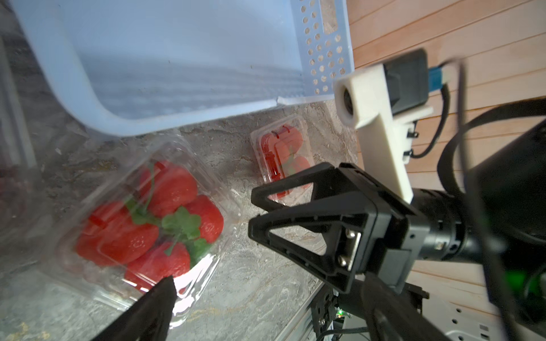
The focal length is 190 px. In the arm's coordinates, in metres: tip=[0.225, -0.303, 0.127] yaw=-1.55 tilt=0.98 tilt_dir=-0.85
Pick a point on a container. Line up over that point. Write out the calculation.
Container: at (112, 252)
Where the gripper would land: (193, 252)
Offset right in the image ≈ -0.048 m
Offset up in the image ≈ 0.009 m
Image right, in the arm's axes = (cos(yaw), sin(yaw)) = (cos(-1.55), sin(-1.55)) = (0.021, -1.000)
Image up, in the arm's axes = (-sin(yaw), cos(yaw)) = (1.000, 0.021)
Move = offset right × image right + offset up × image up = -0.048 × (0.021, -1.000) + 0.009 × (1.000, 0.021) = (0.008, 0.048) m
Target = tip + move = (0.225, -0.303) + (0.008, 0.048) = (0.233, -0.255) m
Distance to move = √(0.008² + 0.048²) = 0.049 m
Already lined up (within 0.02 m)? 0.049 ≥ 0.02, so no
